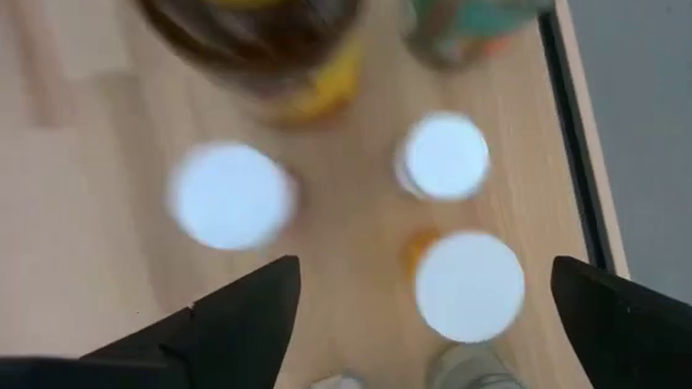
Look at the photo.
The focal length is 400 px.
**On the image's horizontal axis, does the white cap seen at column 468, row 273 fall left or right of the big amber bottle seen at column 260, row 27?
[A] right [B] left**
[A]

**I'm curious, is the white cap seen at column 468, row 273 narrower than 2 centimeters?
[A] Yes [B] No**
[B]

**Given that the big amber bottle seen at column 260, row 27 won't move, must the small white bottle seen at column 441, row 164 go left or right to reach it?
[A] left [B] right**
[A]

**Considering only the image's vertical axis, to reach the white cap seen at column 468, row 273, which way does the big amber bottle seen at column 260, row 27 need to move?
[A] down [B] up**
[A]

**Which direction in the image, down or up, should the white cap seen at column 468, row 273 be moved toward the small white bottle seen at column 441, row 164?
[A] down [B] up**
[B]

